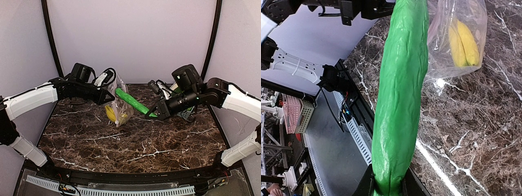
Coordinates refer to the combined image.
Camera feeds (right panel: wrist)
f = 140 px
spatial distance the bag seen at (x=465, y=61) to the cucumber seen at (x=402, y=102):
0.262 metres
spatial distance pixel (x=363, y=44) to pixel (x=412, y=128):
0.621 metres
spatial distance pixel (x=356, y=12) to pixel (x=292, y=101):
0.694 metres
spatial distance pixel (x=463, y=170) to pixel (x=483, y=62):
0.276 metres
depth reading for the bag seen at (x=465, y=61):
0.265 metres
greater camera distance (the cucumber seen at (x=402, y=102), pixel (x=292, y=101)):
pixel (x=292, y=101)
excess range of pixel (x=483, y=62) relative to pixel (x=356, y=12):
0.134 metres
